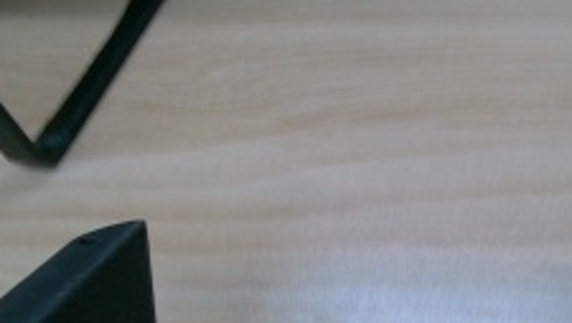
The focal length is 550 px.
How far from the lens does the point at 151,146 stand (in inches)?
8.09

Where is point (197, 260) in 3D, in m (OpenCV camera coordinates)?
(-0.027, 0.030, 0.168)

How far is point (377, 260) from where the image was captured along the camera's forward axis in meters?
0.16

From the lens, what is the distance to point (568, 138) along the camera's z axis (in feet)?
0.57

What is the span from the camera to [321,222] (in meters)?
0.17

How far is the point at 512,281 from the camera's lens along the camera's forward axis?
14.5 cm

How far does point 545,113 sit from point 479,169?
0.03 m

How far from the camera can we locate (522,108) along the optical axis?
0.19 meters

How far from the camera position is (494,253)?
151mm

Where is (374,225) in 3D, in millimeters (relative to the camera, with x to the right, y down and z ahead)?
(27, 19, 165)

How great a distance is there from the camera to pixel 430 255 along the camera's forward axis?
155 millimetres

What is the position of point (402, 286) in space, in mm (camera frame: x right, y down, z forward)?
(33, 35, 150)

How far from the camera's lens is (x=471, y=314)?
0.461ft
